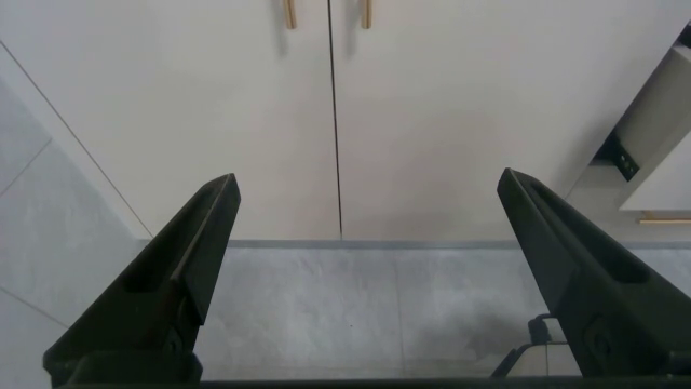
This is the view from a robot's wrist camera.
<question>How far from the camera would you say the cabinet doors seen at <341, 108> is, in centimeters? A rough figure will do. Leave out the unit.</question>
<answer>45</answer>
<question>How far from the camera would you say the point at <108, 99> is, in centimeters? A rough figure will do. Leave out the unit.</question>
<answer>44</answer>
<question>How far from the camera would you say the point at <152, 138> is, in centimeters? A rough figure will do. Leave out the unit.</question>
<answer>49</answer>
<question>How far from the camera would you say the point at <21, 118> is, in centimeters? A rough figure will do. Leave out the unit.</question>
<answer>47</answer>
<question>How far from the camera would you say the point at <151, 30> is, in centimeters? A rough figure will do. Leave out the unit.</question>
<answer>37</answer>
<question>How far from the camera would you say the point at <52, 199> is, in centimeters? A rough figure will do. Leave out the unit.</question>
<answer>53</answer>
